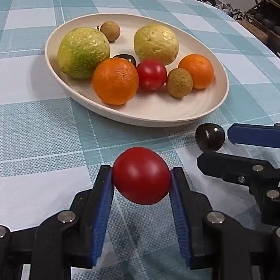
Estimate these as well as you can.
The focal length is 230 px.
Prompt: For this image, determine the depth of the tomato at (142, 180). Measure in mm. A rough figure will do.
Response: 111

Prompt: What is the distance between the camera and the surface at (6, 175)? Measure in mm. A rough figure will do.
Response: 142

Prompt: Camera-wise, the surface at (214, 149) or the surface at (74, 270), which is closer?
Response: surface at (74, 270)

